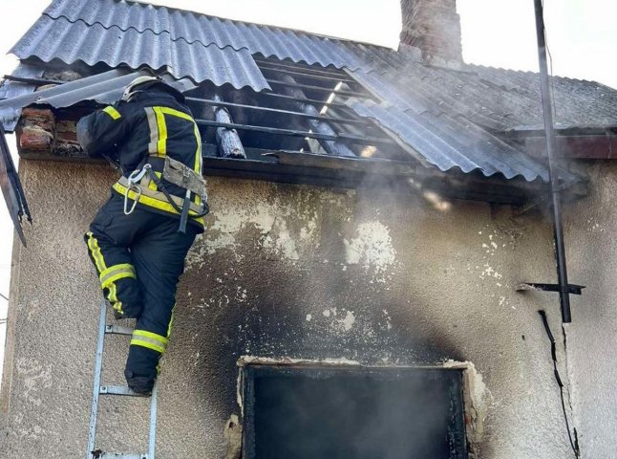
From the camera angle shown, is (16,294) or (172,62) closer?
(16,294)

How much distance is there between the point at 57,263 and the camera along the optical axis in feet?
11.5

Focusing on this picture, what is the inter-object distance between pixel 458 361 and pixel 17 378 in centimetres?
285

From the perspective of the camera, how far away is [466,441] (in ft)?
13.1

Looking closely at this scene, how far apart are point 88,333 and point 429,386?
2343 mm

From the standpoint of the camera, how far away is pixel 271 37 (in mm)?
6898

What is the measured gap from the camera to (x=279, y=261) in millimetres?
3891

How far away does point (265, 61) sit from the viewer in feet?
19.5

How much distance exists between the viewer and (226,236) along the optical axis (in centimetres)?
382

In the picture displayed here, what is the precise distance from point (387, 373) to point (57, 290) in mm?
2211

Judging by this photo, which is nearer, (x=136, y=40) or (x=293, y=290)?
(x=293, y=290)

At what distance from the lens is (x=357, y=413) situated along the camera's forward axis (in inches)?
160

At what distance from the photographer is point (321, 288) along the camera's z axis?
3.93 m

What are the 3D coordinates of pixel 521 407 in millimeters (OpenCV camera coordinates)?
(1523, 1277, 4078)

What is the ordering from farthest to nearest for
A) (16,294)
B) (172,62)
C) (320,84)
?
(320,84), (172,62), (16,294)

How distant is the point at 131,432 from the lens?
3301 mm

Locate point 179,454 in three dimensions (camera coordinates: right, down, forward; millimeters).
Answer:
(-766, 1332, 3369)

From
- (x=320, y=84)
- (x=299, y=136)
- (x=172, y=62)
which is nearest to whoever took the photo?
(x=299, y=136)

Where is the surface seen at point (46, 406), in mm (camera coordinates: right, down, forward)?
(-1499, 1013, 3254)

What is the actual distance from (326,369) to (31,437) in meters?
1.81

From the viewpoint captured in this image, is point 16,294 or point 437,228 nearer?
point 16,294

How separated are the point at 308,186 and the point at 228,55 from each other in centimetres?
223

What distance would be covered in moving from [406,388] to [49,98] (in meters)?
3.00
